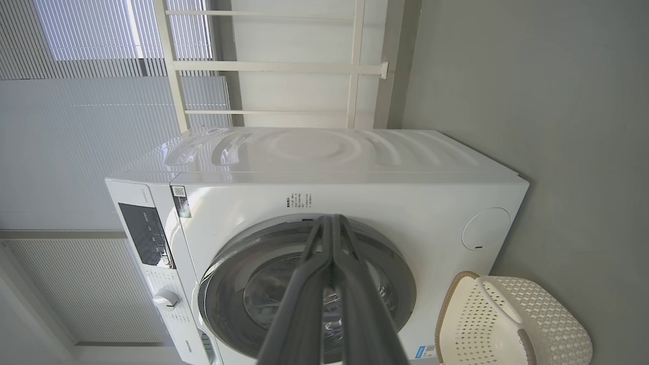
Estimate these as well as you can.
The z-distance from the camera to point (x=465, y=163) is 47.5 centimeters.
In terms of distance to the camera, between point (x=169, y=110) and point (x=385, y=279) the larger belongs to point (x=169, y=110).
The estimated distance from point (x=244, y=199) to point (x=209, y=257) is 15.3 centimeters.
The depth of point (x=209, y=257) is 47.1 centimeters.
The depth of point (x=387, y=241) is 43.9 centimeters.
